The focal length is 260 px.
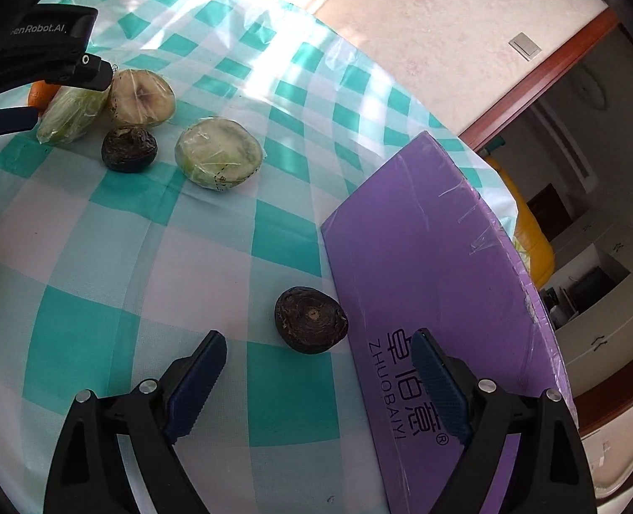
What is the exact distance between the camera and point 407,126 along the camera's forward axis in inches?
19.00

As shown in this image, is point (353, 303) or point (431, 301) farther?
point (353, 303)

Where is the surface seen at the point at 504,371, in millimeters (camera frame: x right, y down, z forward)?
(74, 45, 74)

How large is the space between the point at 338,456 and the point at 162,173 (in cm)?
21.1

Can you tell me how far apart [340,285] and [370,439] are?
0.11 metres

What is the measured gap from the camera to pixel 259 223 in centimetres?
18.2

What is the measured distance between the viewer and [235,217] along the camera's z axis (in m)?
0.17

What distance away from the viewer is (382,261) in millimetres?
154

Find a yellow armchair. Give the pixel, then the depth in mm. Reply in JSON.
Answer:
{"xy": [536, 246], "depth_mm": 1034}

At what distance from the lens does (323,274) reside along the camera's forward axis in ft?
0.64

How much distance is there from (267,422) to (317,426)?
31 mm

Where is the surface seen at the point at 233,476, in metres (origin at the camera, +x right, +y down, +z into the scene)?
(-0.038, 0.098, 0.080)

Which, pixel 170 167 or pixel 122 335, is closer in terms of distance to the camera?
pixel 122 335

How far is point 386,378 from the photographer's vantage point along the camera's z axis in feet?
0.43

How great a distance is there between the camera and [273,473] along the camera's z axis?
91 mm

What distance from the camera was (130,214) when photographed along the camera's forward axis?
12.0cm

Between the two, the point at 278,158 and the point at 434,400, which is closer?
the point at 434,400

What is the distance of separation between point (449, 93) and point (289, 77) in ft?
1.76

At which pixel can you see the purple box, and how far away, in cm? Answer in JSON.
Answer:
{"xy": [436, 255], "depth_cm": 12.0}
